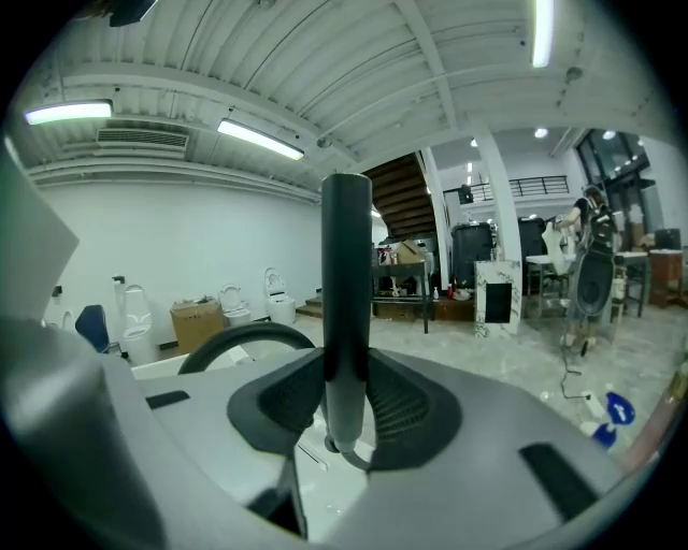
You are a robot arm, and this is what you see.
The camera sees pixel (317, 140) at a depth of 1.665 m.
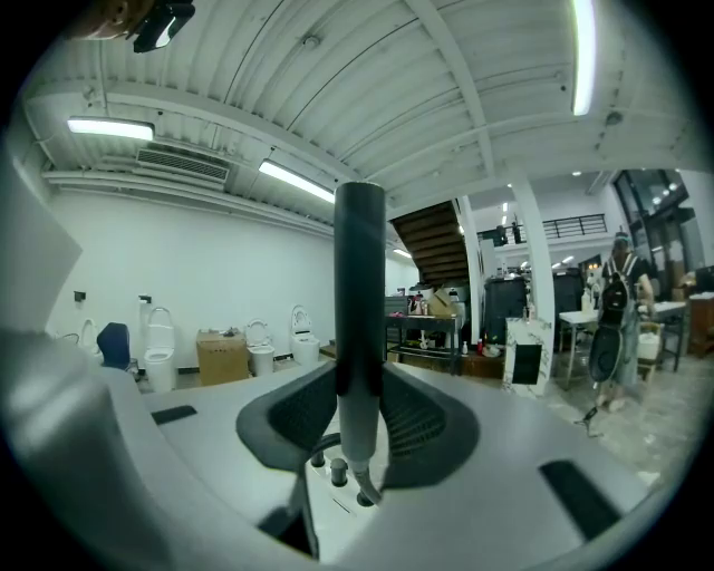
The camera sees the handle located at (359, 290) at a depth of 0.092 m.
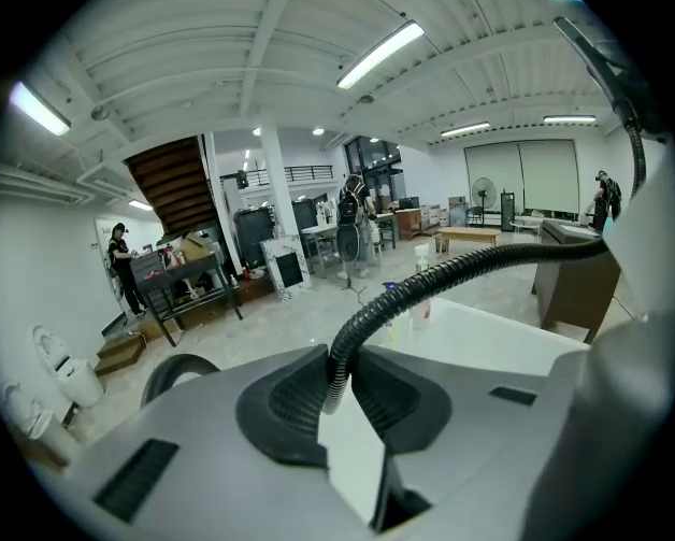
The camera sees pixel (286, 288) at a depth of 1.986 m.
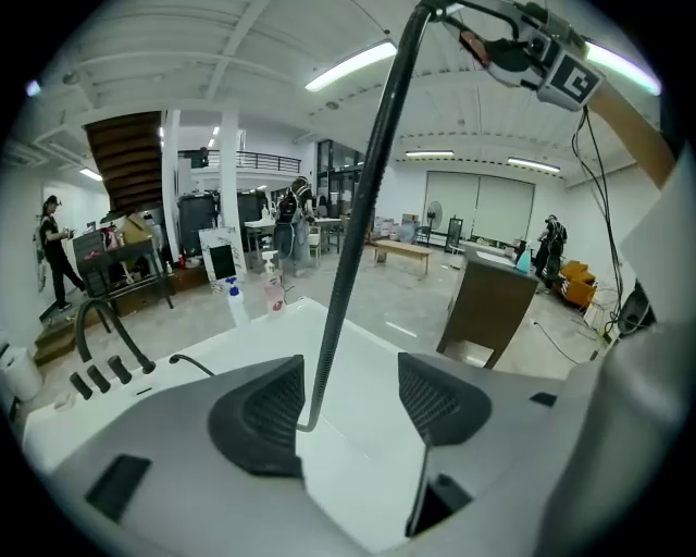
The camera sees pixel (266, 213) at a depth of 2.484 m.
